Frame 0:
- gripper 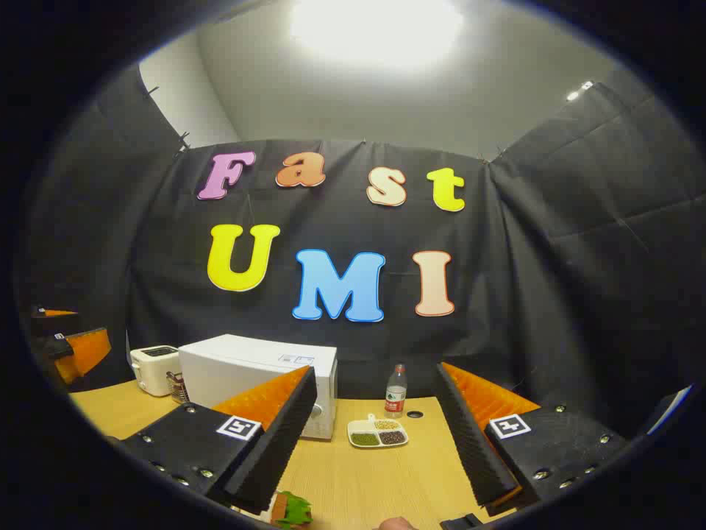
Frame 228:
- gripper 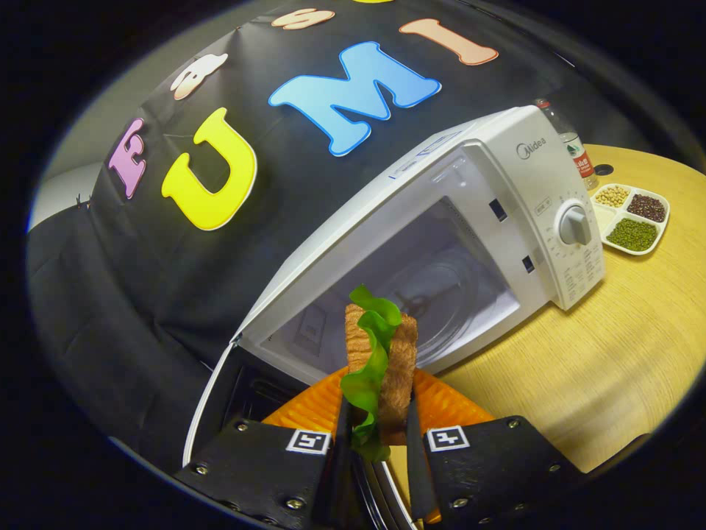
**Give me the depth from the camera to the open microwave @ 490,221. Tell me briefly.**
Around 6.9in.

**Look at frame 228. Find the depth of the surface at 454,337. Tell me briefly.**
Looks like 10.2in.

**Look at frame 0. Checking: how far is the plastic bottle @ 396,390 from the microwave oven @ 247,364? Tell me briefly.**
I get 17.3in.

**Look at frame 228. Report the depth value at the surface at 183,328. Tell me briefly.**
The camera is 26.2in from the surface at 183,328.

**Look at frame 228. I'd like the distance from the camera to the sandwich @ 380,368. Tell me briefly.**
4.0in or so.

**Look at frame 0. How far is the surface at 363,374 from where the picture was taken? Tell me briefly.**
Roughly 31.7in.

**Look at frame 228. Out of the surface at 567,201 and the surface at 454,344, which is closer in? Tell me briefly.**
Closer: the surface at 567,201

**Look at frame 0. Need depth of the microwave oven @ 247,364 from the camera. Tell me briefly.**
It's 18.7in away.

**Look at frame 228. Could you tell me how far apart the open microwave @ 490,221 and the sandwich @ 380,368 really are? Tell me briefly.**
~6.4in

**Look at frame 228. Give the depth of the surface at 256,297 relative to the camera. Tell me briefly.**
The depth is 24.1in.

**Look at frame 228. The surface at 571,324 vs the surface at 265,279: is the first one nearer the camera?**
yep

